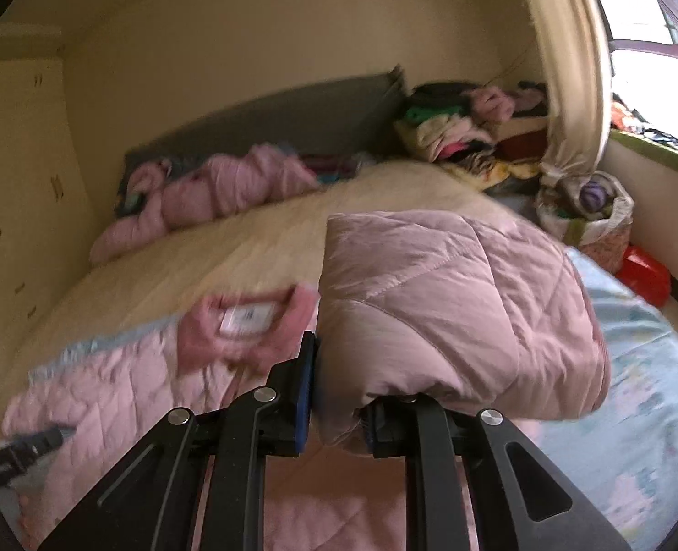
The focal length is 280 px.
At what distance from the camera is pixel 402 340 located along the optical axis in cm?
8.1

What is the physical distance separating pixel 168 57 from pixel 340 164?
1778 mm

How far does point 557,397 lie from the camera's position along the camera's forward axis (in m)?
0.094

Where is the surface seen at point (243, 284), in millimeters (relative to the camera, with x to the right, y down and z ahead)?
(-211, 21, 602)

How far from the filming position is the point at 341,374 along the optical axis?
0.079m

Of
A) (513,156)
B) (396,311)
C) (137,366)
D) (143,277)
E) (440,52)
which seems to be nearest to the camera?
(396,311)

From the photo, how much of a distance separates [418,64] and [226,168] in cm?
155.7

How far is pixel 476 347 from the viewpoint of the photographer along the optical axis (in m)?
0.081

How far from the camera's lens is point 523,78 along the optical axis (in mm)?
1301

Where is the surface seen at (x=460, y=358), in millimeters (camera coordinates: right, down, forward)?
(37, 25, 78)

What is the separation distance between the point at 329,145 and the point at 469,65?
4.344 ft

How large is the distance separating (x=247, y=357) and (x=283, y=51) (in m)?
2.052

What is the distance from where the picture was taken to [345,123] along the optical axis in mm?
1602

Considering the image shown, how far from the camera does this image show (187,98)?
1.572 metres

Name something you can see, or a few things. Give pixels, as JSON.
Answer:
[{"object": "bag", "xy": [589, 213]}]

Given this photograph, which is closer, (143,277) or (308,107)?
(143,277)

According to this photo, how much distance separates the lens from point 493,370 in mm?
78

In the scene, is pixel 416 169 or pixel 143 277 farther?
pixel 416 169
